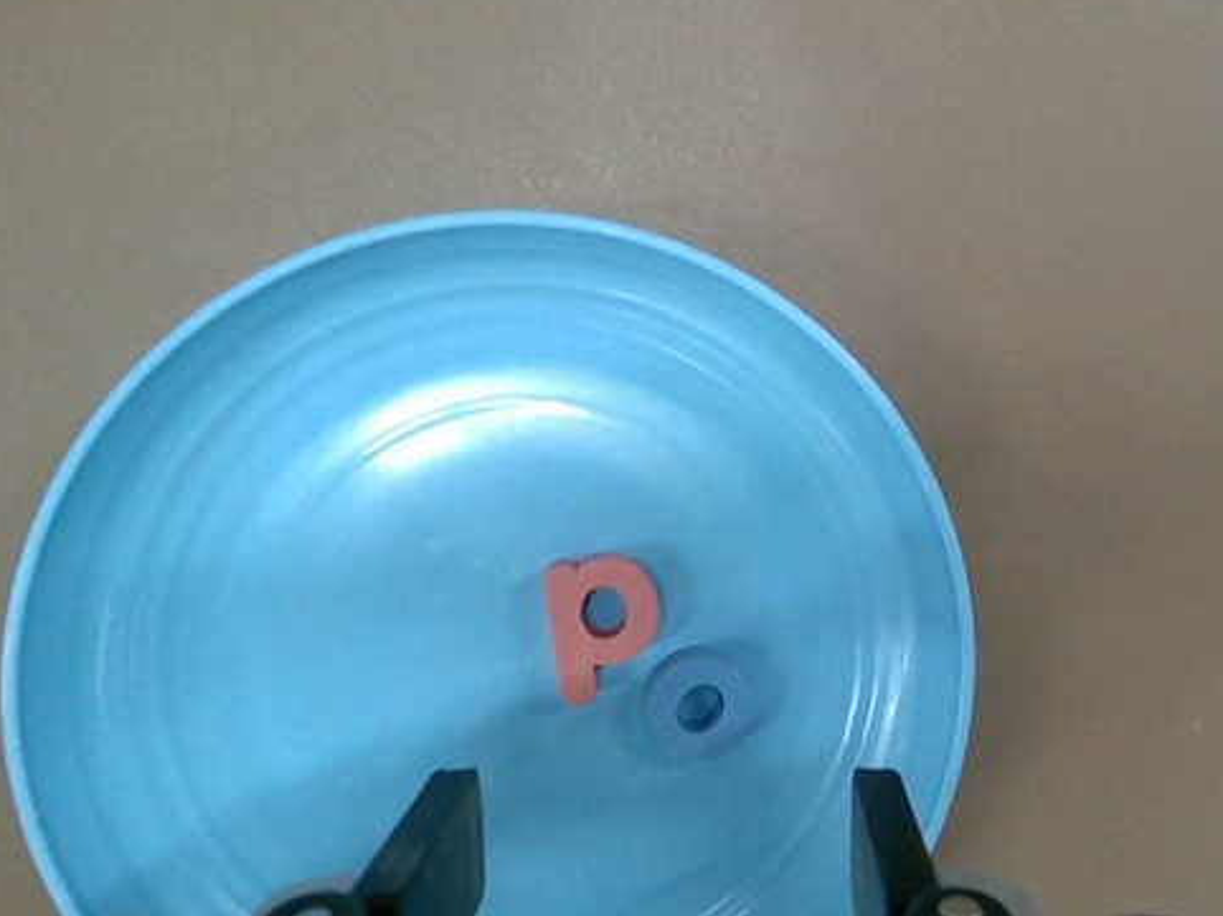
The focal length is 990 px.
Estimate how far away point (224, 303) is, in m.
0.19
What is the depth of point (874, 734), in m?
0.23
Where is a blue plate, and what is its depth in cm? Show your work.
Pixel: (183, 458)
Opposite edges: (54, 484), (960, 769)
Size in the image = sqrt((960 - 54)^2 + (769 - 484)^2) = 950 px
True size: about 19.5 cm
Distance = focal length * true size / size in the image = 990 * 19.5 / 950 = 20.3 cm
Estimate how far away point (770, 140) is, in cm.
22.8
